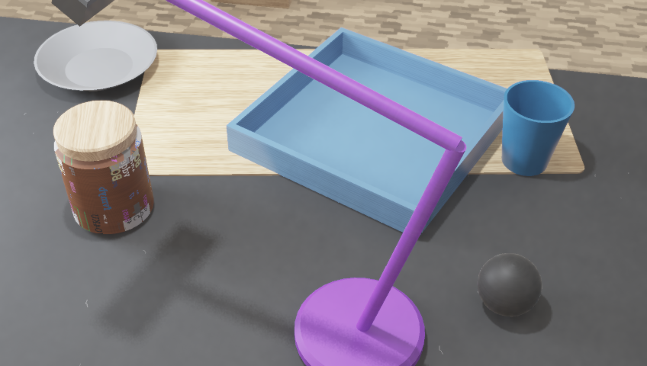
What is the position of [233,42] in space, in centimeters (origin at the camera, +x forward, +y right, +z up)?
(105.2, -11.7, 18.2)

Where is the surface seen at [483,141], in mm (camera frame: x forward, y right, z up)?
(874, 172, 45)

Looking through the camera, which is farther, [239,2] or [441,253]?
[239,2]

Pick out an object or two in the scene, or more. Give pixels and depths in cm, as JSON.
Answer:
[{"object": "plate", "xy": [95, 56], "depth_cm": 102.0}, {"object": "cup", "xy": [529, 135], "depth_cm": 82.4}]

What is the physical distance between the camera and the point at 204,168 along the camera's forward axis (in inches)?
34.41

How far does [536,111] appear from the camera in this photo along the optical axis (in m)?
0.875

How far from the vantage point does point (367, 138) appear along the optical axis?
0.908 metres

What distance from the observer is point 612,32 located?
2553 millimetres

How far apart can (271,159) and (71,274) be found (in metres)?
0.234

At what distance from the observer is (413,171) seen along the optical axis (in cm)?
86.9

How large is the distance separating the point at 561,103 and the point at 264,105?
321mm

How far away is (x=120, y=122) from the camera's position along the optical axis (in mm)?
757

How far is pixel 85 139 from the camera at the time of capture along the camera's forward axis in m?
0.738

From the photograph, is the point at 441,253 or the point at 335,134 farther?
the point at 335,134

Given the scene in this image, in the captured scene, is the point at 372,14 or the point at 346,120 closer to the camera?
the point at 346,120

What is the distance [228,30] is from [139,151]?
0.826 ft

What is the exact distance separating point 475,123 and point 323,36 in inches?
64.68

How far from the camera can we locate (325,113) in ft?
3.084
